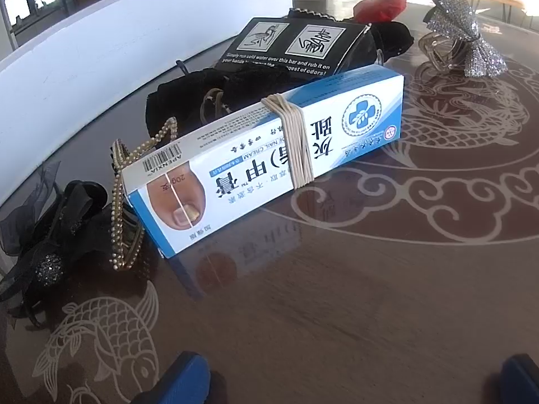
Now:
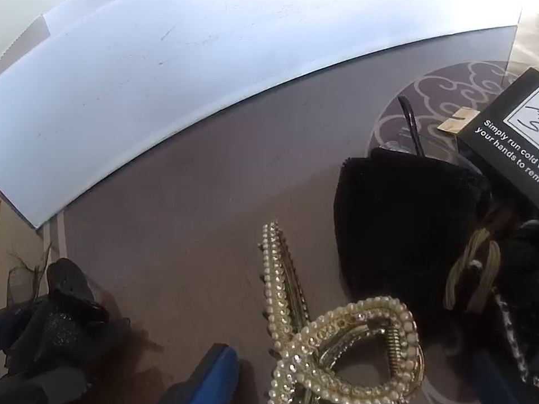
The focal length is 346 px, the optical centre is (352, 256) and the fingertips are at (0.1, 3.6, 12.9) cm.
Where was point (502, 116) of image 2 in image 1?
[236, 47]
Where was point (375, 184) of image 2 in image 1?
[161, 98]
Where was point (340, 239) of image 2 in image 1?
[148, 126]
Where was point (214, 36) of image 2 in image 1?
[74, 74]
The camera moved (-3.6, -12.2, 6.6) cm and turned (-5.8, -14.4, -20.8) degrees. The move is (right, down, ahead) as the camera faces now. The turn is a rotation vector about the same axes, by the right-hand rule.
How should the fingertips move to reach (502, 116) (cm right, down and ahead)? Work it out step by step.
Match in image 1: (236, 47)
Lens distortion: too large to triangulate
Estimated depth ≈ 13.2 cm
Right of the camera ≈ 6.5 cm
Down from the camera ≈ -6.1 cm
Offset = (right, down, depth) − fingertips = (6.5, -6.1, 13.2) − (0.1, 3.6, 12.9) = (6.4, -9.7, 0.3) cm
Would the fingertips close on that exact spot? no
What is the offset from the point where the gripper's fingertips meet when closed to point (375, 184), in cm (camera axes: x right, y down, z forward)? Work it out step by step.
Match in image 1: (161, 98)
Lens distortion: too large to triangulate
Estimated depth ≈ 11.7 cm
Right of the camera = (x − centre x) × depth ÷ focal length = (375 − 352) × 11.7 ÷ 346 = 0.8 cm
Down from the camera = (y − centre y) × depth ÷ focal length = (184 − 256) × 11.7 ÷ 346 = -2.4 cm
Offset = (right, down, depth) − fingertips = (0.8, -2.4, 11.7) − (0.1, 3.6, 12.9) = (0.7, -6.0, -1.2) cm
Would the fingertips close on that exact spot? no
